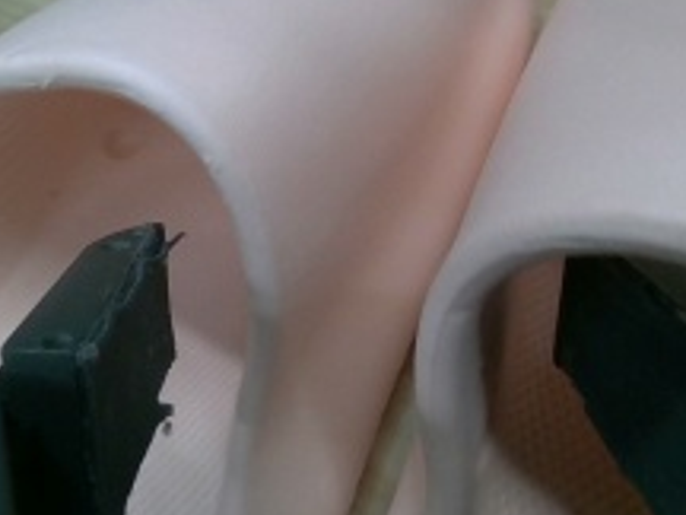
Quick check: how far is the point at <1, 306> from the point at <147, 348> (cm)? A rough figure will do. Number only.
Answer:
8
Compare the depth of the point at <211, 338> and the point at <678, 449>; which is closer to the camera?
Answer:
point at <678, 449>
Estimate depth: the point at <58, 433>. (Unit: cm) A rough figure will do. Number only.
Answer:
7
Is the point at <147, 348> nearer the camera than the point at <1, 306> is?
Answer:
yes
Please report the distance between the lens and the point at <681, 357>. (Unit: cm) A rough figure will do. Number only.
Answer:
7
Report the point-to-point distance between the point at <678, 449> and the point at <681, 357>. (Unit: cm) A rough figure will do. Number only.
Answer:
1
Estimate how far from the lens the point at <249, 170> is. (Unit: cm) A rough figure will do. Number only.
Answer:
8
